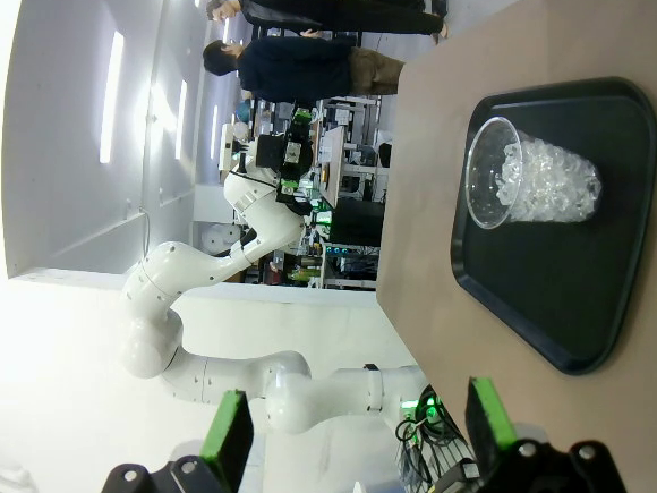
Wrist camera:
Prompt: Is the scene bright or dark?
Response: Bright

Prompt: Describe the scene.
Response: The view is turned sideways and shows a clear cup filled with clear, ice-like pieces on a black tray, which rests on a tan table. A white robot arm with a black and green gripper is next to the table, and green-tipped gripper fingers show at the bottom edge. Two people and cluttered shelves or workbenches are in the background.

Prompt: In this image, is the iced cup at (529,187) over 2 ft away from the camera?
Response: No.

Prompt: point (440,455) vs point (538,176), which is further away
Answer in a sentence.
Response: Comparing how far point (440,455) and point (538,176) are from the camera, the farther is point (440,455).

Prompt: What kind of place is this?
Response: A robotics lab or workshop

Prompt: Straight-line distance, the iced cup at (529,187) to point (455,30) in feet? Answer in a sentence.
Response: Going straight from the iced cup at (529,187) to point (455,30) covers 9.2 ft.

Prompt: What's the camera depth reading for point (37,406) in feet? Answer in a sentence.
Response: From the viewpoint of this photo, point (37,406) is 6.0 ft away.

